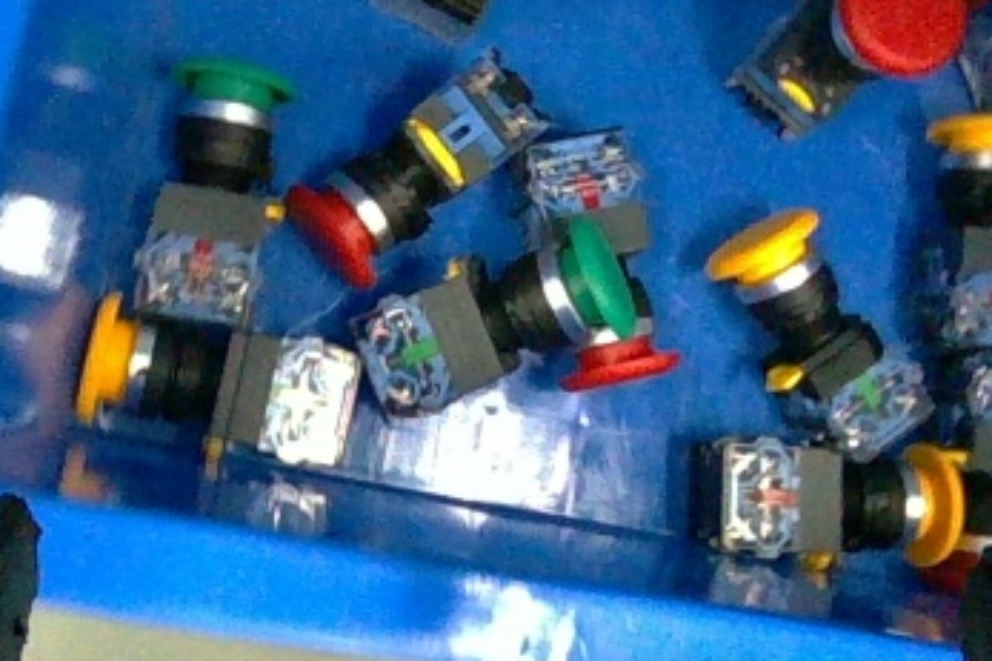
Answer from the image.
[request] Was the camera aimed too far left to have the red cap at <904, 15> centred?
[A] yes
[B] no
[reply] [A]
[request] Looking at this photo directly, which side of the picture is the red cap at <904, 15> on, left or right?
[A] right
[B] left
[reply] [A]
